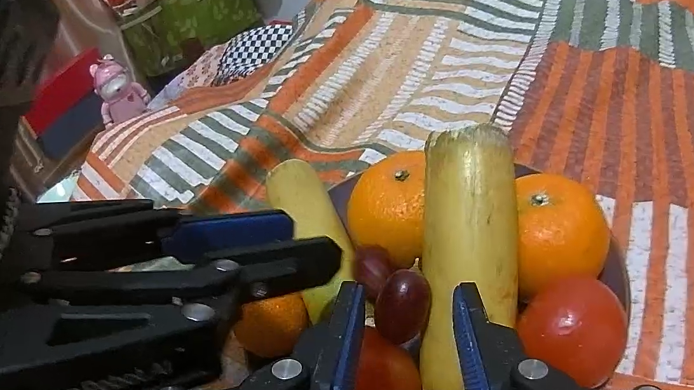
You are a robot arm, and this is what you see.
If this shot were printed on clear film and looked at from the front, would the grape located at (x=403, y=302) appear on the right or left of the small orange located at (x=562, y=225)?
left
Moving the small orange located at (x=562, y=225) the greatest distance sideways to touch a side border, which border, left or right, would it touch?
left
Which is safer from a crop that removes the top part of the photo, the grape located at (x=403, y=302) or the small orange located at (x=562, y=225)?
the grape
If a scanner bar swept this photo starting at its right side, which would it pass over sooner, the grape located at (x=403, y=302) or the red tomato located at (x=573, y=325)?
the red tomato
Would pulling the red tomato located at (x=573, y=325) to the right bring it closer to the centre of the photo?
no
